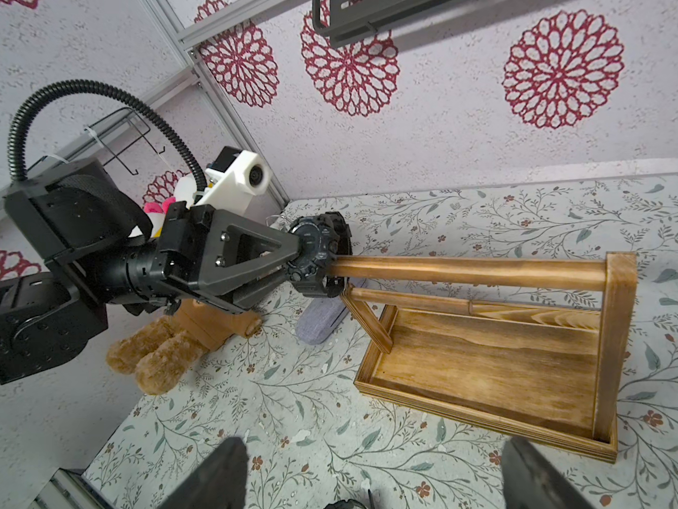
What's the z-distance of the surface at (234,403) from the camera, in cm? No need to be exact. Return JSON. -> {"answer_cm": 58}
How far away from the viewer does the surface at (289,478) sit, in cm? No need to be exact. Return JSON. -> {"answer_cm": 45}
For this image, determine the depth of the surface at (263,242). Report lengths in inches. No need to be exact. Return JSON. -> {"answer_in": 12}
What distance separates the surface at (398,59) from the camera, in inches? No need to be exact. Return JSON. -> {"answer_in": 25}
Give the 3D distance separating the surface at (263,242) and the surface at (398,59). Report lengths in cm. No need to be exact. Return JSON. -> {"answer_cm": 49}
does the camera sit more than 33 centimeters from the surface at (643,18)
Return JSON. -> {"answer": true}
